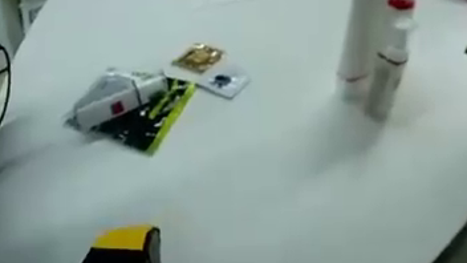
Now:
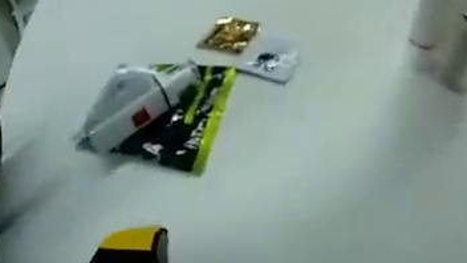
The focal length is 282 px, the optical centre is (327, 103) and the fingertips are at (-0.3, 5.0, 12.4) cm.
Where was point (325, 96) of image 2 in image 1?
[260, 111]
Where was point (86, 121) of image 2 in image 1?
[76, 104]
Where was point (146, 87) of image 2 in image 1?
[125, 86]
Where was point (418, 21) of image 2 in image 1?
[343, 57]
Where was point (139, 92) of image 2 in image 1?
[119, 89]
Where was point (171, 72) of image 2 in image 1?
[146, 79]
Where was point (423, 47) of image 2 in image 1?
[349, 79]
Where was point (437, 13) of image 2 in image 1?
[358, 50]
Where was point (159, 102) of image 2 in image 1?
[133, 99]
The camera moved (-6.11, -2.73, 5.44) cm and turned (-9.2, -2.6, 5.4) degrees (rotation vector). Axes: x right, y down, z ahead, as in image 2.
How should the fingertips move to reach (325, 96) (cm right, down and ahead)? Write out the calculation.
Same point in image 1: (260, 111)
Lens distortion: small
Without the rotation = (260, 111) rotated by (9.2, 2.6, -5.4) degrees = (272, 71)
Parallax in x = 272 − 325 = -53 px
Pixels from centre = 272 − 327 = -55 px
Depth = (focal length × move right − pixels from centre × move ahead) ÷ parallax = (282 × (-6.11) − (-55) × 5.44) ÷ (-53) = (-1723.02 − (-299.2)) ÷ (-53) = -1423.82 ÷ (-53) = 26.9 cm
Right of the camera = (x − centre x) × depth ÷ focal length = (325 − 327) × 26.9 ÷ 282 = -0.2 cm
Down from the camera = (y − centre y) × depth ÷ focal length = (96 − 103) × 26.9 ÷ 282 = -0.7 cm
Offset = (right, down, depth) − fingertips = (-0.2, -0.7, 26.9) − (-0.3, 5.0, 12.4) = (0.1, -5.7, 14.5) cm
Is that point where the fingertips would close? no
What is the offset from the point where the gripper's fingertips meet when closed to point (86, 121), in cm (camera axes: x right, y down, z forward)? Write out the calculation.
Same point in image 1: (76, 104)
Lens distortion: too large to triangulate
Depth by eye ≈ 20.4 cm
Right of the camera ≈ -24.0 cm
Down from the camera ≈ 1.8 cm
Offset = (right, down, depth) − fingertips = (-24.0, 1.8, 20.4) − (-0.3, 5.0, 12.4) = (-23.7, -3.2, 8.0) cm
Is that point where the fingertips would close? no
